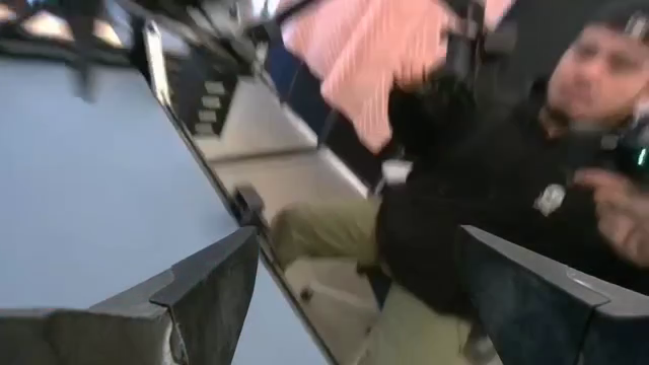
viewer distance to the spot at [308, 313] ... 17.5 inches
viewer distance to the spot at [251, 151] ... 84.2 inches
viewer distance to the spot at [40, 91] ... 19.4 inches
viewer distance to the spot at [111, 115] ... 21.0 inches
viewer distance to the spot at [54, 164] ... 16.5 inches
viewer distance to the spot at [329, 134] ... 97.3 inches
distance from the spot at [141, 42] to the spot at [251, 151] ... 59.8 inches
